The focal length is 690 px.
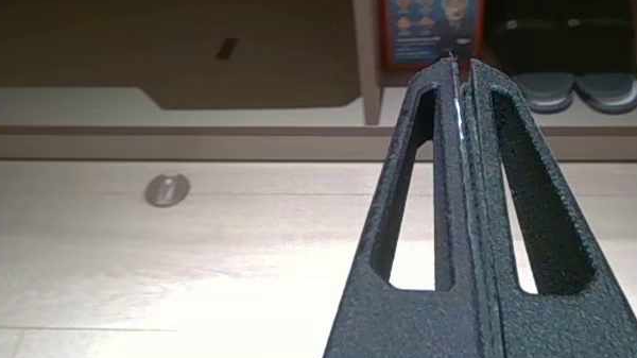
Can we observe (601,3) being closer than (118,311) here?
No

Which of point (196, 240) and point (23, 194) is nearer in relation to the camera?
point (196, 240)

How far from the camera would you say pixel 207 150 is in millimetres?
974

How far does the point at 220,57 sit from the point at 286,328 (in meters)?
0.41

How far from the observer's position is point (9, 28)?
43.65 inches

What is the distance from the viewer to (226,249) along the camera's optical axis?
90.1 centimetres

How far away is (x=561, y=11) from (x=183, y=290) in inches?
25.22

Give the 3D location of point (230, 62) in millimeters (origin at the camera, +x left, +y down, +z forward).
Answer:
(124, -170, 1009)

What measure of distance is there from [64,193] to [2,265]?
11.6cm

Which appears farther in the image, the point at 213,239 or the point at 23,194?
the point at 23,194

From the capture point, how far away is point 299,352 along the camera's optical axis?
2.637 feet

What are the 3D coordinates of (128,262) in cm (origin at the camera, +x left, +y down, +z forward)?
(23.2, 10.1, 90.5)

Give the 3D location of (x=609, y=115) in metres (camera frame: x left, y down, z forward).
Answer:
(-0.381, -0.083, 0.867)

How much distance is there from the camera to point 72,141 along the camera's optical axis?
0.99m

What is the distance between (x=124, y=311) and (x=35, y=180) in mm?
265

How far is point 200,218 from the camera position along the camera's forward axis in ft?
3.07

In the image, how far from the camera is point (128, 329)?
2.789 feet

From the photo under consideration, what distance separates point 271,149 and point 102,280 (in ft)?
0.87

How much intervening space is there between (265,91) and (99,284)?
321 millimetres

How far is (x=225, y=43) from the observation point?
1.03m

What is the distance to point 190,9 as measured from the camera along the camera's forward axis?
109.2 cm
